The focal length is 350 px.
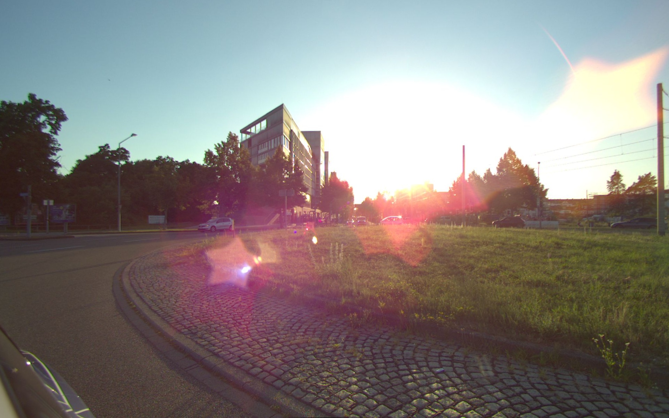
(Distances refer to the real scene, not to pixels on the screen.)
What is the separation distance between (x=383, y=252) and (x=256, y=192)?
126ft

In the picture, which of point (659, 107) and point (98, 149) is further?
point (98, 149)

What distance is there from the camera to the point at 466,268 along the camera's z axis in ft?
24.6

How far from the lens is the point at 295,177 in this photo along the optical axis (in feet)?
178

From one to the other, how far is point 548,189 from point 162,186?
66.9 metres

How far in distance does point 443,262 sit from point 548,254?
3.32 m

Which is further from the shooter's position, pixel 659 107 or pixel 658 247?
pixel 659 107

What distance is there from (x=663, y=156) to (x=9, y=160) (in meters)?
56.7

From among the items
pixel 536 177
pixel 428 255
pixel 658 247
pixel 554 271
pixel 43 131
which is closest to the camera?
pixel 554 271

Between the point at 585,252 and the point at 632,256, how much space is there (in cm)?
119

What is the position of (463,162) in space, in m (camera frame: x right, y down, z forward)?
(14.17, -4.67, 36.68)

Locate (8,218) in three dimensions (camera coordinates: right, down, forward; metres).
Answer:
(-37.21, 1.23, 40.33)

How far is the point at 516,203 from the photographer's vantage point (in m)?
67.8

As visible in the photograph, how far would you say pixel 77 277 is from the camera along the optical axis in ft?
27.7

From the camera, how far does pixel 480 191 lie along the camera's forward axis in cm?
7899

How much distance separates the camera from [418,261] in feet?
28.5

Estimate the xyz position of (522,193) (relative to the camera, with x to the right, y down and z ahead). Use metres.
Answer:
(35.66, -2.49, 64.28)

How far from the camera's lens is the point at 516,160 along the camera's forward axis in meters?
68.3

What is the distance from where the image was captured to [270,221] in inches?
3020

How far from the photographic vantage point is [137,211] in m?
65.5

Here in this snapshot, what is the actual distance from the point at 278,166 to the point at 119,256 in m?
41.2

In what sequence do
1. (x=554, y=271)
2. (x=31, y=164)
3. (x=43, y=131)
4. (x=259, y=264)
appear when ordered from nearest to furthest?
1. (x=554, y=271)
2. (x=259, y=264)
3. (x=31, y=164)
4. (x=43, y=131)

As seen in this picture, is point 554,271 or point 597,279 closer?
point 597,279
